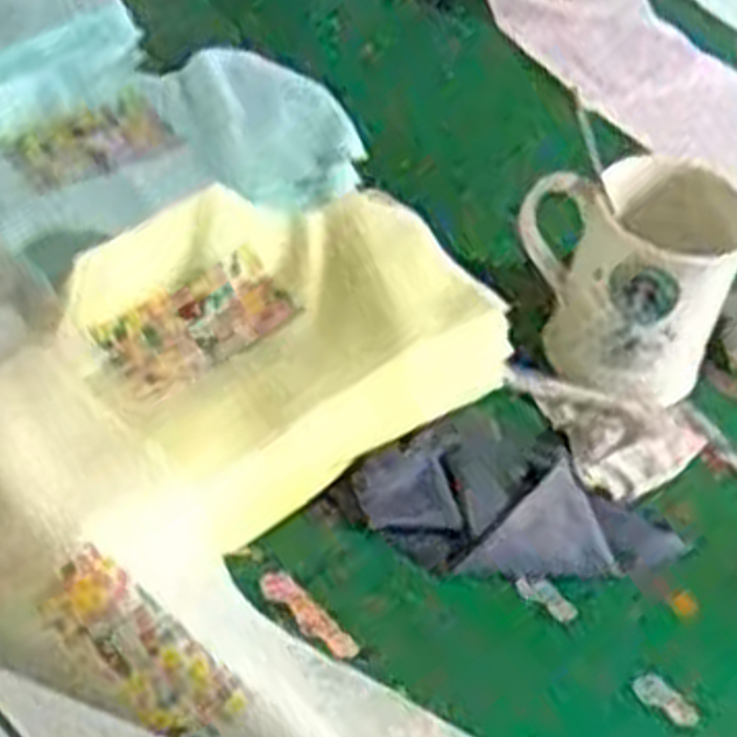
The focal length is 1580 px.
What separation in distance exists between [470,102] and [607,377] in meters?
0.30

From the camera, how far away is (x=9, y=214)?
33.31 inches

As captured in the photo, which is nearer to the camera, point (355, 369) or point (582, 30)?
point (355, 369)

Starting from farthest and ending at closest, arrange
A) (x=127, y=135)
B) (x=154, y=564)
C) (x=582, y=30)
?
(x=582, y=30), (x=127, y=135), (x=154, y=564)

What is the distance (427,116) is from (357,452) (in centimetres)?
36.7

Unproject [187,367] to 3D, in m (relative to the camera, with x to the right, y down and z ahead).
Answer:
(-0.087, 0.000, 0.763)

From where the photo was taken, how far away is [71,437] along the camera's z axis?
722mm

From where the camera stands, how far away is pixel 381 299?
2.630 ft

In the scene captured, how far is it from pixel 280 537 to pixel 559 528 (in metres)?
0.14

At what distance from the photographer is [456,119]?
107.4 cm

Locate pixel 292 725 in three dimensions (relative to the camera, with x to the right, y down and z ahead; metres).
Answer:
(-0.033, 0.156, 0.680)

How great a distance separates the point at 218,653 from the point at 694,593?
24.5cm

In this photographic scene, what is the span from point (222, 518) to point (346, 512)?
0.07 metres

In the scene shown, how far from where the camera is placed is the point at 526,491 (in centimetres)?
79.0

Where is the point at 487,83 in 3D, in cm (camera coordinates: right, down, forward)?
(8.0, -19.0, 108.3)

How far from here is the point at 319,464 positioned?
2.529 feet

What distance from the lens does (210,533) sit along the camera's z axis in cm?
73.9

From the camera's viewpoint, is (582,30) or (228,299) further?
(582,30)

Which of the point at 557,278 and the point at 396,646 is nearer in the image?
the point at 396,646

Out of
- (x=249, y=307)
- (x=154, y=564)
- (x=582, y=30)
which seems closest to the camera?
(x=154, y=564)

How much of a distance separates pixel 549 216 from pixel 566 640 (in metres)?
0.23

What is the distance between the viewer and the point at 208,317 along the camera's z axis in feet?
2.55

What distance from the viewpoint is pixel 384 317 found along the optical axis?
31.35 inches
